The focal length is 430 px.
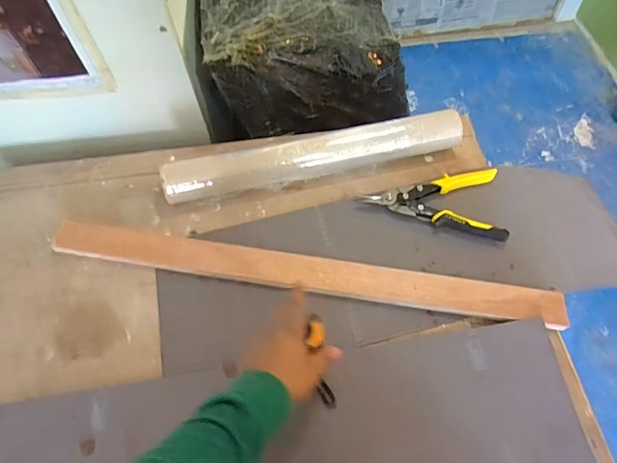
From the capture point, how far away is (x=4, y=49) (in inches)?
27.53

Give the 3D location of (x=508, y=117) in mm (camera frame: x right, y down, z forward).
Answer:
(910, -517, 1952)

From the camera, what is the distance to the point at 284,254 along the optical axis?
0.666 metres

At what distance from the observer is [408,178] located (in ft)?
2.514

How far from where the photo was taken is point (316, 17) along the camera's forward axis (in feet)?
2.799

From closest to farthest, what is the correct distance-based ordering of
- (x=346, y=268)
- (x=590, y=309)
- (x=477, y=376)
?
(x=477, y=376) < (x=346, y=268) < (x=590, y=309)

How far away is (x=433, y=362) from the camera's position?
0.601m

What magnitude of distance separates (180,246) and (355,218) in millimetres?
292

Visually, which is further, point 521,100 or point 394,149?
point 521,100

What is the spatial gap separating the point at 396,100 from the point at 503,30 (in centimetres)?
170.5

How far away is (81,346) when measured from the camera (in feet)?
2.078

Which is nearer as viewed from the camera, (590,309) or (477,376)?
(477,376)

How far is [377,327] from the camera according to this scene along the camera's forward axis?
24.45 inches

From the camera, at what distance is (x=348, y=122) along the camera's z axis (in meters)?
0.965

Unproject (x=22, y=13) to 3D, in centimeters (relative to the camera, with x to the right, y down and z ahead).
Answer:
(-42.9, -32.7, 64.7)

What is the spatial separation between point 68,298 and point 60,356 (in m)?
0.092

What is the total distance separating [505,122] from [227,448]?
1.958m

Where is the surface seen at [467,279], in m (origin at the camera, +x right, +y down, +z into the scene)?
(0.236, 0.072, 0.636)

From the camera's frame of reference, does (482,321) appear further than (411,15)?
No

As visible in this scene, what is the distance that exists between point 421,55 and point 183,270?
6.201 ft

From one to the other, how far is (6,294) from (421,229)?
0.673 m

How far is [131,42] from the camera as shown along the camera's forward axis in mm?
721

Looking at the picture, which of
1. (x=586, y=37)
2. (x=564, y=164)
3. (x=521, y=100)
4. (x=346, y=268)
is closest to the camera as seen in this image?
(x=346, y=268)
